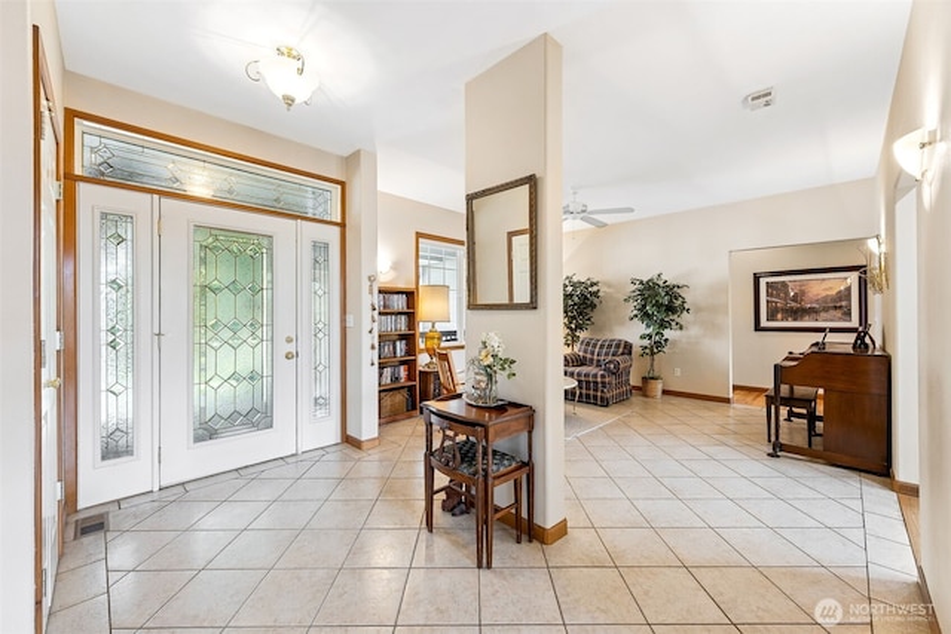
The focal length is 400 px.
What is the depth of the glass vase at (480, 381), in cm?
223.6
